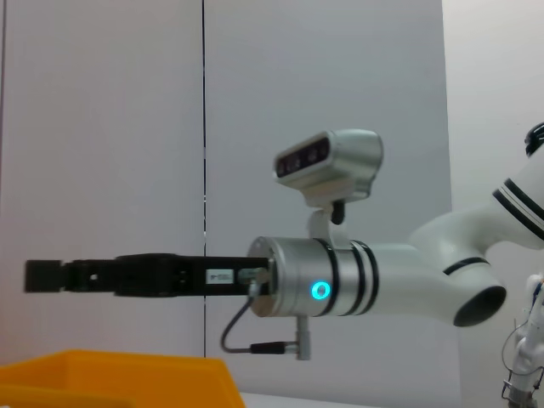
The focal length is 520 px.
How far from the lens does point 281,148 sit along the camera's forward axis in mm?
852

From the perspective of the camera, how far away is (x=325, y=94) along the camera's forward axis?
835 millimetres

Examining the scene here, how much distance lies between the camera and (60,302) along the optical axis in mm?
591

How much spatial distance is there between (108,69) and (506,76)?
6.489 ft

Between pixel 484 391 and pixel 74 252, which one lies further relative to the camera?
pixel 484 391

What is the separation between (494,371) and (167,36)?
2.105 m

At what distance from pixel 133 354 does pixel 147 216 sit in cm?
26.9

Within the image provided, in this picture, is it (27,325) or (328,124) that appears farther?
(328,124)

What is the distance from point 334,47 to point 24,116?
0.491m

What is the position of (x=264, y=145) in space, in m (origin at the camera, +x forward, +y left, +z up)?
(0.863, 0.003, 0.102)

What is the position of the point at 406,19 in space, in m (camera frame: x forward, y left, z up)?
(0.801, -0.215, 0.288)

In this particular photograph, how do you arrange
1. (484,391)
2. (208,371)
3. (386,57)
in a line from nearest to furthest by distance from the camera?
(208,371), (386,57), (484,391)

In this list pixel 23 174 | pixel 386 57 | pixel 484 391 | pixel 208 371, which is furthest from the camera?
pixel 484 391

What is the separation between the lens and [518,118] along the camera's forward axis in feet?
7.190

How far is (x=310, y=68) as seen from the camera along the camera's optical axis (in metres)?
0.848

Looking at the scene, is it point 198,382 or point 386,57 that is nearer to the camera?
point 198,382

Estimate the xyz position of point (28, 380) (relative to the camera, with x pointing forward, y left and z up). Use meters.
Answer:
(0.492, 0.224, -0.164)

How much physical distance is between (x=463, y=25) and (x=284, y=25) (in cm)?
168.0

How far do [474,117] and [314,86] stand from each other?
5.374 feet

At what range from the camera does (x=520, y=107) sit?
7.174 ft

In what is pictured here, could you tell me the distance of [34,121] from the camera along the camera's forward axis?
0.564 metres

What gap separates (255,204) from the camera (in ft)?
2.824

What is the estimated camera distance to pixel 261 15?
2.911 ft
